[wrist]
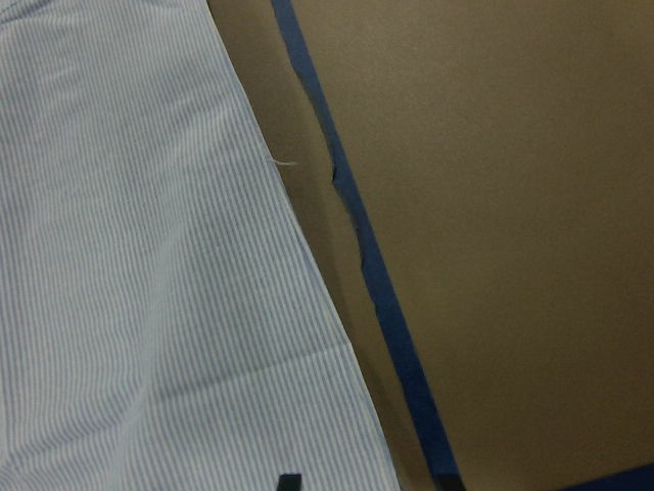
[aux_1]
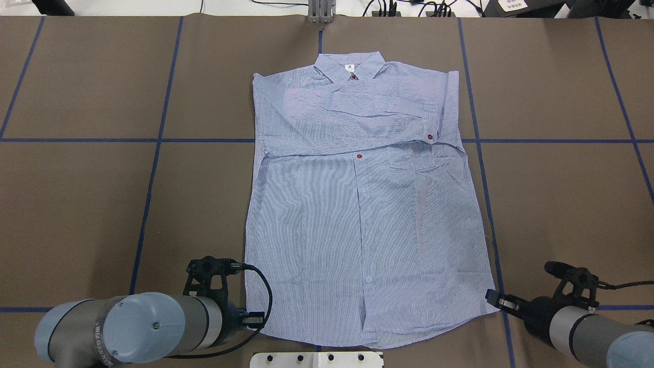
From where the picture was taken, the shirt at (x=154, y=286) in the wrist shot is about two hundred eight millimetres away.
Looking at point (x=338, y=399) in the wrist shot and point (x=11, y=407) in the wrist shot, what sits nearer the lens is point (x=338, y=399) in the wrist shot.
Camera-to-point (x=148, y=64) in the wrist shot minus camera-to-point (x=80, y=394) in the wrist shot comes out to thirty-five millimetres.
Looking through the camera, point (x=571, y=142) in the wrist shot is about one hundred eighty-five millimetres away.
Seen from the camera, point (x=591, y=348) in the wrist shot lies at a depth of one hundred sixty-six millimetres.
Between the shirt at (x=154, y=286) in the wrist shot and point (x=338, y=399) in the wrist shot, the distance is ninety-five millimetres.
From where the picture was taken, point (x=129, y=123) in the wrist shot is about two hundred thirty-five millimetres away.
